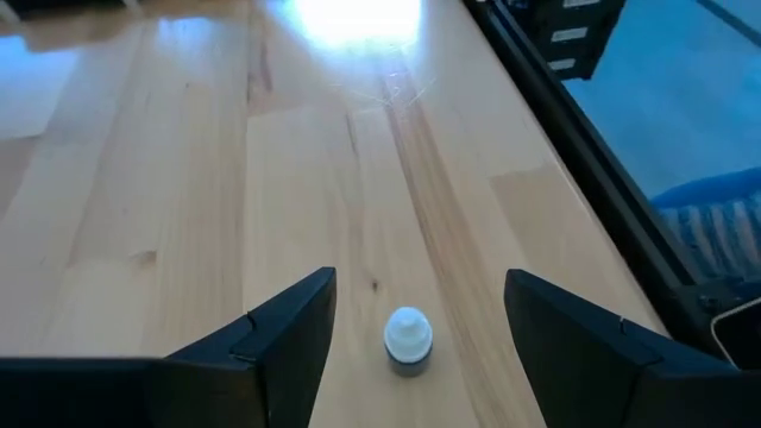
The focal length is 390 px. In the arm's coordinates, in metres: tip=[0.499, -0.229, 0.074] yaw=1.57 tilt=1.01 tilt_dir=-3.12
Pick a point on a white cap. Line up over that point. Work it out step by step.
White cap: at (408, 333)
Going straight down, the gripper lands at: (416, 325)
Offset right in the picture ≈ -0.003 m
Offset up in the picture ≈ -0.003 m
Picture right, in the arm's axes = (cos(yaw), sin(yaw)) = (cos(1.57), sin(1.57)) = (0.001, 1.000)
Picture up, in the arm's axes = (-sin(yaw), cos(yaw)) = (-1.000, 0.001)
Move = offset right * picture right + offset up * picture up = -0.003 * (0.001, 1.000) + (-0.003) * (-1.000, 0.001) = (0.003, -0.003) m
New position = tip + move = (0.499, -0.229) + (0.003, -0.003) = (0.502, -0.232) m
Distance to move = sqrt(0.003^2 + (-0.003)^2) = 0.004 m
Lined up before moving (within 0.02 m)? 0.004 < 0.02, so yes
